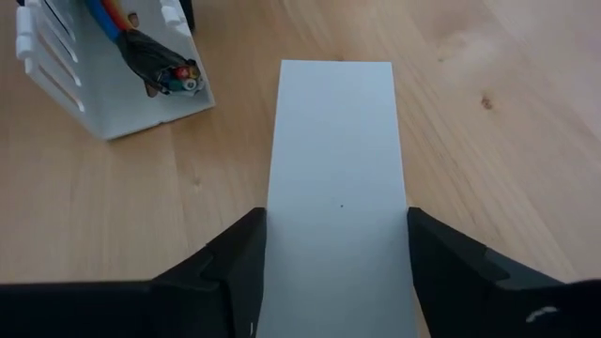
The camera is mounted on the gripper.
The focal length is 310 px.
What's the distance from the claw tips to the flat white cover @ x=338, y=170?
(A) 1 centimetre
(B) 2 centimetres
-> (B) 2 centimetres
